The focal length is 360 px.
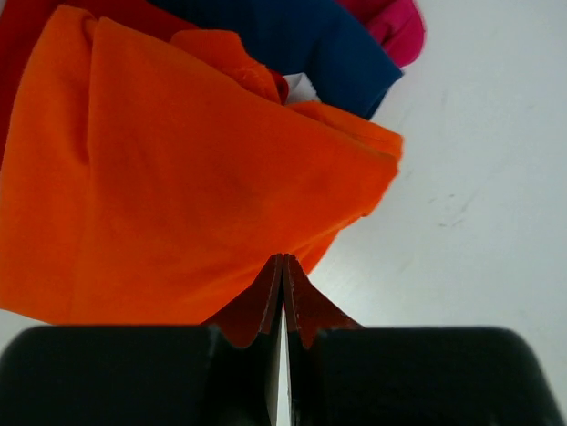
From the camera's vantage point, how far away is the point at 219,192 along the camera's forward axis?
0.175m

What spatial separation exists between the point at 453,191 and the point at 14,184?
35.3cm

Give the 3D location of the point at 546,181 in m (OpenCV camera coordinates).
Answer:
(0.277, -0.034, 0.376)

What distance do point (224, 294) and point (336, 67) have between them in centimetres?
16.2

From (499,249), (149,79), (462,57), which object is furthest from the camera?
(499,249)

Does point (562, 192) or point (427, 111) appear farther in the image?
point (562, 192)

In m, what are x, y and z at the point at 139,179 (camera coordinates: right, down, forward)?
(-0.069, -0.016, 0.170)

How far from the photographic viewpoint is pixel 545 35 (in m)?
0.349

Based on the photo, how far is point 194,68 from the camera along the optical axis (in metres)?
0.161

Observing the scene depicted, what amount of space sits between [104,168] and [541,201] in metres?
0.416

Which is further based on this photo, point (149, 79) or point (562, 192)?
point (562, 192)

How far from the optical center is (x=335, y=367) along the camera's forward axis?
0.031m

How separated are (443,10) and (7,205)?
368 millimetres

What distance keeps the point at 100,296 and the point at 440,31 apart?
351mm

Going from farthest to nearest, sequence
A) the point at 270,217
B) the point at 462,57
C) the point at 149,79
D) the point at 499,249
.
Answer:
the point at 499,249 → the point at 462,57 → the point at 270,217 → the point at 149,79

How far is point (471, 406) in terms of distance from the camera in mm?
29

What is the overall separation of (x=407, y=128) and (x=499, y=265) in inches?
7.24

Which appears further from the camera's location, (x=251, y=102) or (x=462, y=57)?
(x=462, y=57)

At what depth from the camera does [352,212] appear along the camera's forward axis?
18.5cm

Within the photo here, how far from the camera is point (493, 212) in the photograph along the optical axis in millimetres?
371

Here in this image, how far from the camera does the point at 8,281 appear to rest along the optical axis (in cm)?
18.8

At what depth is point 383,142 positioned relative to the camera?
22.5 cm

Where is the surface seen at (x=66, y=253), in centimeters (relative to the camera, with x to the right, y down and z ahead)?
(-11.4, 2.1, 18.6)
